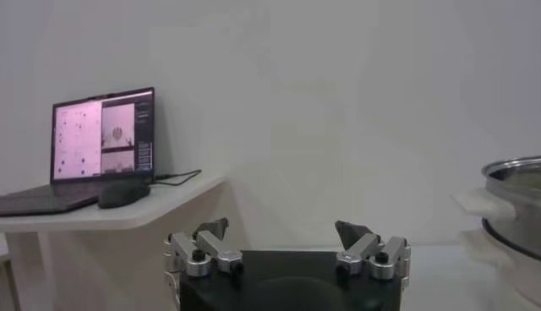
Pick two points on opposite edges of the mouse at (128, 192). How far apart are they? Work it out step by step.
Physical span ≈ 9.5 cm
Edges: (98, 200), (148, 187)
Apparent span = √((148 - 98)² + (200 - 187)²) = 52 px
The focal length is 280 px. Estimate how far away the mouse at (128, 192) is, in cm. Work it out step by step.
Distance = focal length · physical span / apparent span = 280 · 9.5 / 52 = 51.2 cm
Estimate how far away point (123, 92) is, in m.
0.778
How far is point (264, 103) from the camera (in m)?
0.701
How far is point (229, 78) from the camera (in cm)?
71.9
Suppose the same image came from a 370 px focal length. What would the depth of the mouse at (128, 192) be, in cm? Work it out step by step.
Distance = focal length · physical span / apparent span = 370 · 9.5 / 52 = 67.6 cm
